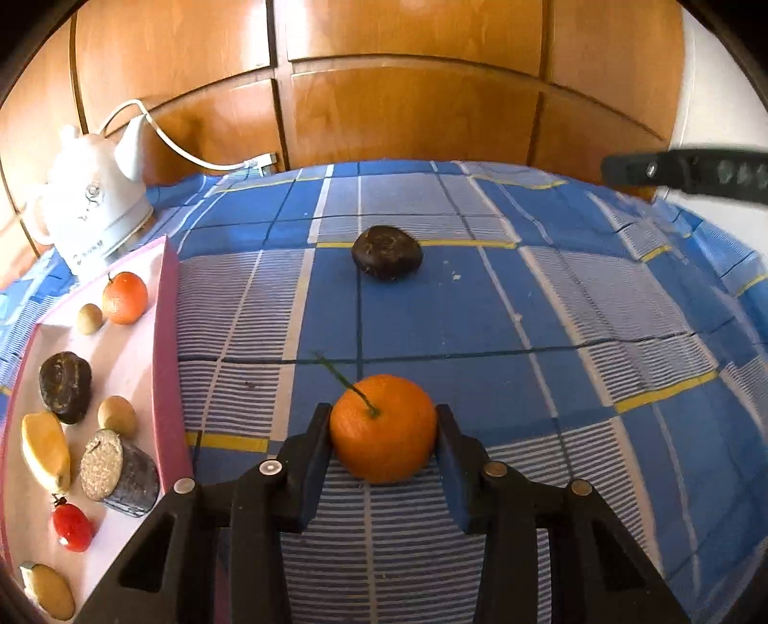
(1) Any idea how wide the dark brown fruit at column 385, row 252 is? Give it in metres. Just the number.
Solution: 0.044
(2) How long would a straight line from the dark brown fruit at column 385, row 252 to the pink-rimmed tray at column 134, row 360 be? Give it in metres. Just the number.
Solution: 0.177
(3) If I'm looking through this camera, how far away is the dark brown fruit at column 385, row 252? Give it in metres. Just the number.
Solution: 0.179
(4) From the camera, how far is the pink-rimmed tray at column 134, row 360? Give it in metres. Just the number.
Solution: 0.138
